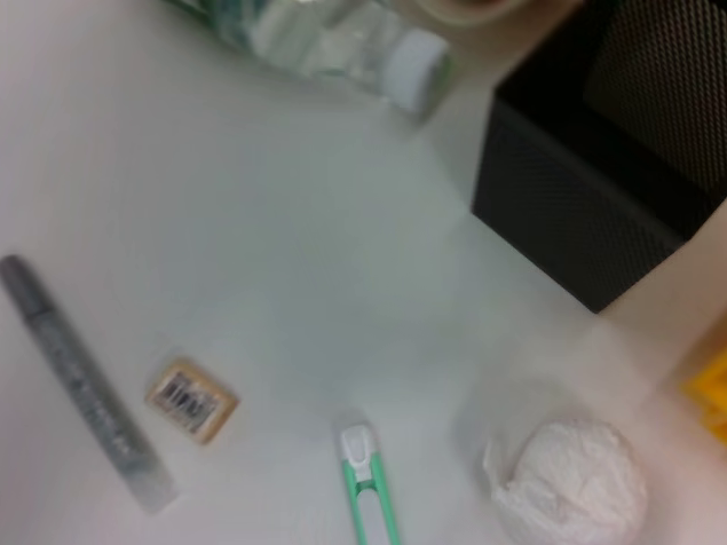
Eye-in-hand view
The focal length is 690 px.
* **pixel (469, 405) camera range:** 28.8 cm.
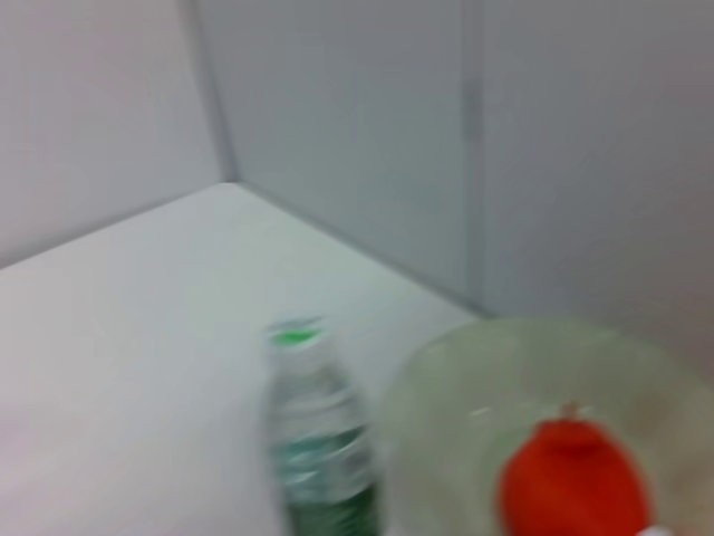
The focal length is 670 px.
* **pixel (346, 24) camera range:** 54.8 cm.
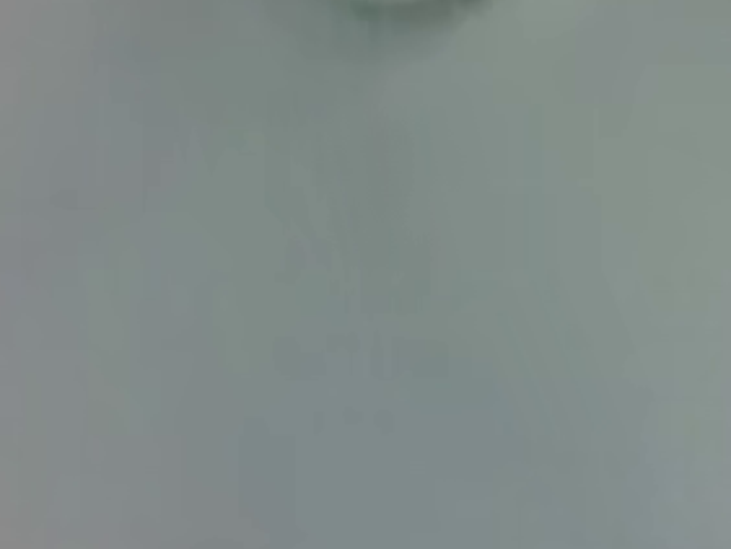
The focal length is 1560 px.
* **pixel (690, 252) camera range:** 22.5 cm.
